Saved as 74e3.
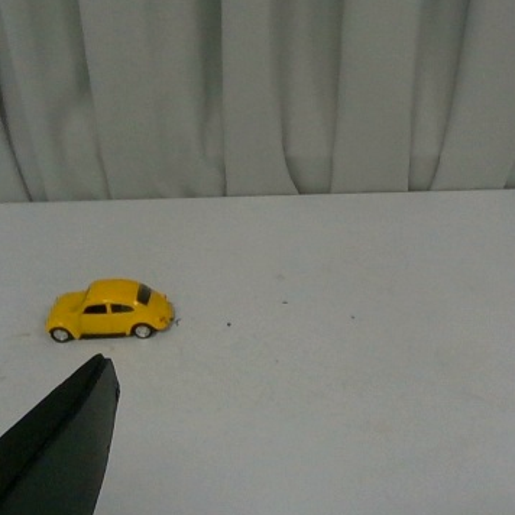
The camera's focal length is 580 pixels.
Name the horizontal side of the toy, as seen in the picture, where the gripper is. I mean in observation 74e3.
right

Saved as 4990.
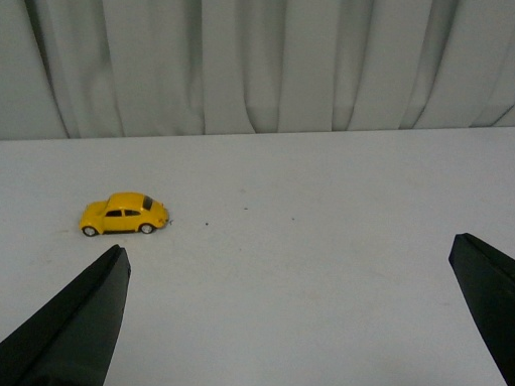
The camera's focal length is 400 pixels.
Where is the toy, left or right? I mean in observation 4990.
left

